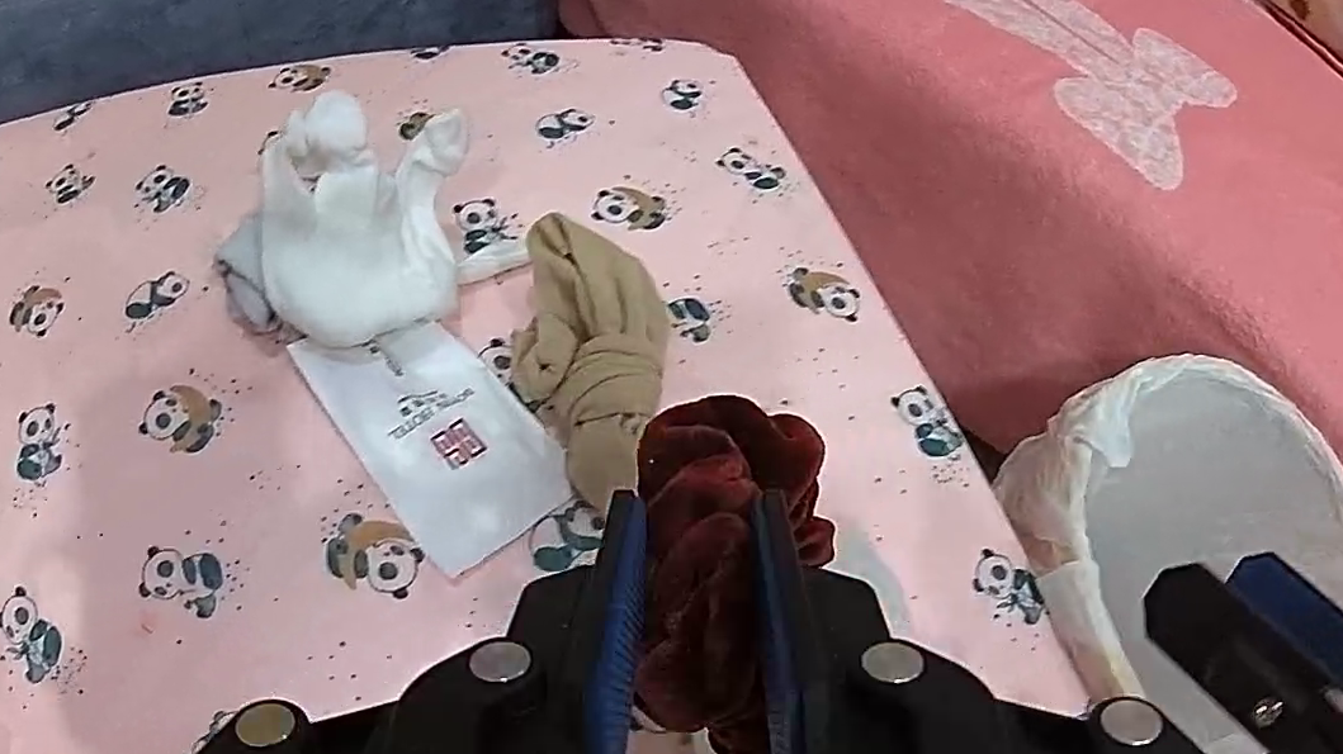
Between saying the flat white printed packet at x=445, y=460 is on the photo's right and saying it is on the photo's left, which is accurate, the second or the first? the second
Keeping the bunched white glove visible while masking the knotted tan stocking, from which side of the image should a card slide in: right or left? right
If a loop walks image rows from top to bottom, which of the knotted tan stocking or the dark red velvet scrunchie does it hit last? the dark red velvet scrunchie
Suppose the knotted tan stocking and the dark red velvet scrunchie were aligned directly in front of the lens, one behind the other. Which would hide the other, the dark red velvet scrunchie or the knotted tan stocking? the dark red velvet scrunchie
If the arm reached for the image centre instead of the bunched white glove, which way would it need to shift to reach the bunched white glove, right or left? left
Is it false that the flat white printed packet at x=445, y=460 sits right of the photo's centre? yes
